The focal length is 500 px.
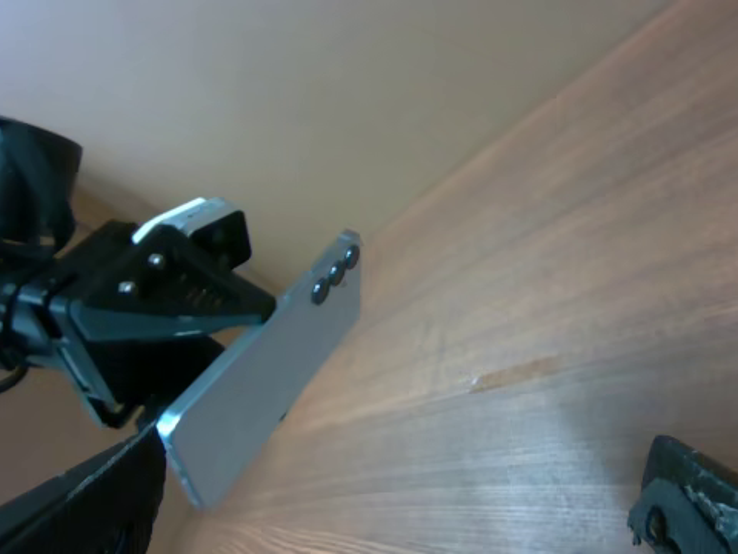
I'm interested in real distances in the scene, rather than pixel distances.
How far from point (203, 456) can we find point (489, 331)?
0.915 feet

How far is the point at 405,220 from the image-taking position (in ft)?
2.608

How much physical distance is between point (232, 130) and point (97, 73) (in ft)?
0.751

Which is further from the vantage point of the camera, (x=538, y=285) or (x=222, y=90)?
(x=222, y=90)

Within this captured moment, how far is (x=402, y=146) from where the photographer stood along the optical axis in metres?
0.730

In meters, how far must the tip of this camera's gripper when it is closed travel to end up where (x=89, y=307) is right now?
0.172

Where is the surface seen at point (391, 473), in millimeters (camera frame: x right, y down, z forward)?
(20, 171, 433)

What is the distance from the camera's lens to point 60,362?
9.79 inches

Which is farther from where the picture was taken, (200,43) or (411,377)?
(200,43)

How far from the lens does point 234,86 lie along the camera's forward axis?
745 millimetres

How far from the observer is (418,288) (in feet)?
1.985

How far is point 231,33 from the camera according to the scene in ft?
2.202

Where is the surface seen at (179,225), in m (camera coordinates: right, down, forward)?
(-0.109, -0.030, 0.296)

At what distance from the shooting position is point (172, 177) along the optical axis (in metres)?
0.972

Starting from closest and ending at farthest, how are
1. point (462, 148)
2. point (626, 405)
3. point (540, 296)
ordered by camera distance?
1. point (626, 405)
2. point (540, 296)
3. point (462, 148)

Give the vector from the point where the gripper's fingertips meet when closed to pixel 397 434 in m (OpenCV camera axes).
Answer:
(0.020, 0.111, 0.365)

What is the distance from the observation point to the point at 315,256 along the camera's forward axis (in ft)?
3.368

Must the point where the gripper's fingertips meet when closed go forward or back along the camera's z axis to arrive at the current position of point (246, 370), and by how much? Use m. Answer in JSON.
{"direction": "forward", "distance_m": 0.123}

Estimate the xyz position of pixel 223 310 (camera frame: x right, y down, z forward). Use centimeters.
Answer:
(-6.4, 1.5, 22.5)

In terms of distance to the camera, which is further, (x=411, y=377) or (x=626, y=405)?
(x=411, y=377)

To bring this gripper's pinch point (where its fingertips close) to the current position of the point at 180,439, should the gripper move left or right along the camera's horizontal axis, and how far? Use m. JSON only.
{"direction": "left", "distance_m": 0.076}

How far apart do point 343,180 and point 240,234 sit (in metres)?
0.522

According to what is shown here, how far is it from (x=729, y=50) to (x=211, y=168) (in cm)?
78.6

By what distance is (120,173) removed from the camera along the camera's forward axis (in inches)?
39.92

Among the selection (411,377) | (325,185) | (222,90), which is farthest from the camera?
(325,185)

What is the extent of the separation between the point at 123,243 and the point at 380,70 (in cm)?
48.7

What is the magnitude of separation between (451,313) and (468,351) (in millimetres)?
73
